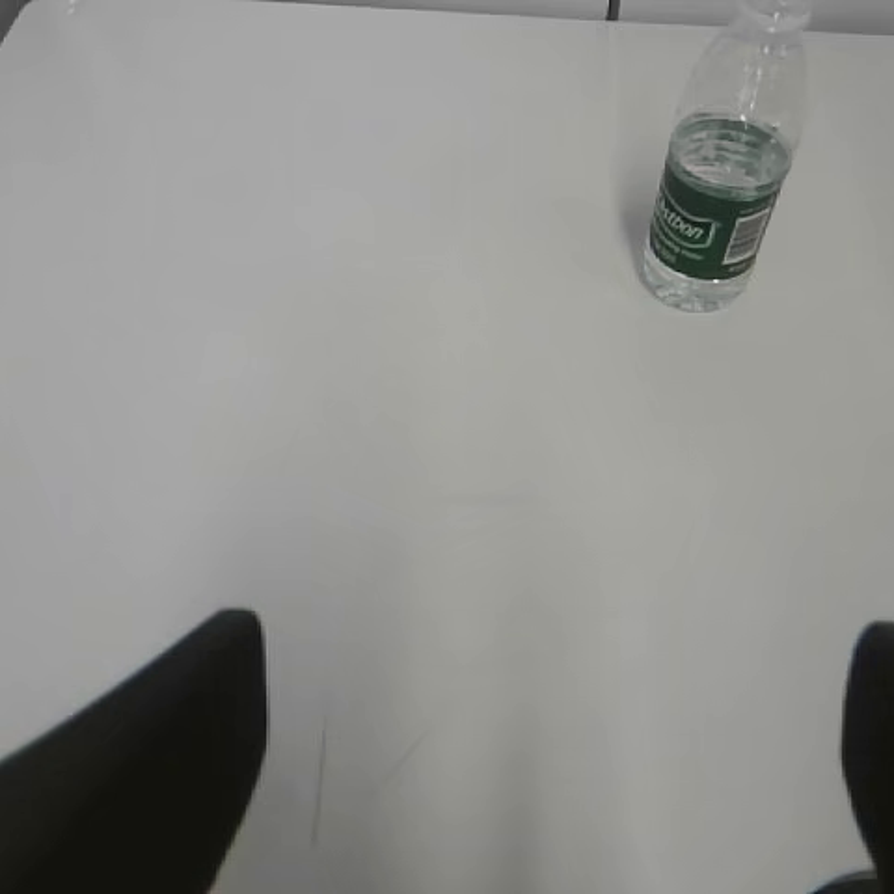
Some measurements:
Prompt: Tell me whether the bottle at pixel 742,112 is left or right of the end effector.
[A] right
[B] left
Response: A

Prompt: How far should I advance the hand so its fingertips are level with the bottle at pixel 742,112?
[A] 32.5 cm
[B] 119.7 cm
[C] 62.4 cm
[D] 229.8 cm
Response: A

